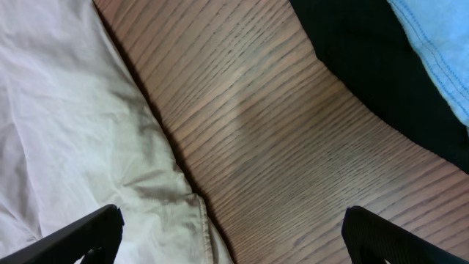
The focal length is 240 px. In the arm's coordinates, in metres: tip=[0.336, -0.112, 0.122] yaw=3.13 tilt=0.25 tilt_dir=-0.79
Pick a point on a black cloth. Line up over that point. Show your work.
Black cloth: pixel (367, 66)
Where the gripper would land: (259, 133)
Gap right in the picture ≈ 0.082 m
Gap up in the picture ≈ 0.061 m
Picture right, in the arm's axes = (cos(yaw), sin(yaw)) = (cos(3.13), sin(3.13)) = (-1.000, 0.012)
Picture up, in the arm's axes = (-sin(yaw), cos(yaw)) = (-0.012, -1.000)
Move = gap right × picture right + gap up × picture up = 0.082 × (-1.000, 0.012) + 0.061 × (-0.012, -1.000) = (-0.083, -0.060) m
New position = tip + move = (0.336, -0.112) + (-0.083, -0.060) = (0.253, -0.172) m
Distance to move = √((-0.083)² + (-0.060)²) = 0.102 m
Lined up to begin with (within 0.02 m)? 0.102 ≥ 0.02, so no
